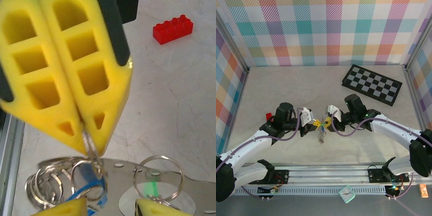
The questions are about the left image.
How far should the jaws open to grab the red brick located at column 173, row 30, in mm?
37 mm
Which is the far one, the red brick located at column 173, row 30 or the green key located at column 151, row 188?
The red brick
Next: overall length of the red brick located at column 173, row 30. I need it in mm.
70 mm
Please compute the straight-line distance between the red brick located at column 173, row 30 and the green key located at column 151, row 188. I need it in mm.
280 mm
